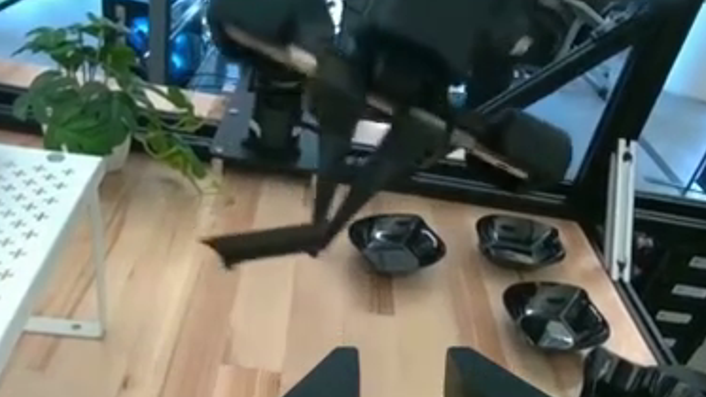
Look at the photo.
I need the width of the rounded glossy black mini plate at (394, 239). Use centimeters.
Around 7.3 cm, I'd say.
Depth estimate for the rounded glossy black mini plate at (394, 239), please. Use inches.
21.7 in from the camera.
